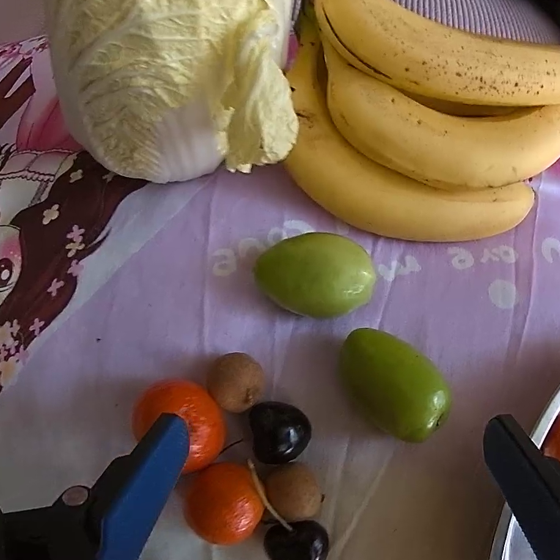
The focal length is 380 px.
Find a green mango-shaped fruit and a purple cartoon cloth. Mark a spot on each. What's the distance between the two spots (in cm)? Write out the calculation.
Green mango-shaped fruit: pixel (395, 385), depth ≈ 14.8 cm
Purple cartoon cloth: pixel (24, 286), depth ≈ 16.3 cm
Offset across the image ≈ 21.0 cm
Depth offset = 16.3 − 14.8 = 1.5 cm
Straight-line distance = √(offset across the image² + depth offset²) = √(21.0² + 1.5²) = 21.1 cm
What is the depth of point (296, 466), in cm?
14.9
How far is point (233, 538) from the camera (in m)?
0.13
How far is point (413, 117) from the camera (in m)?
0.15
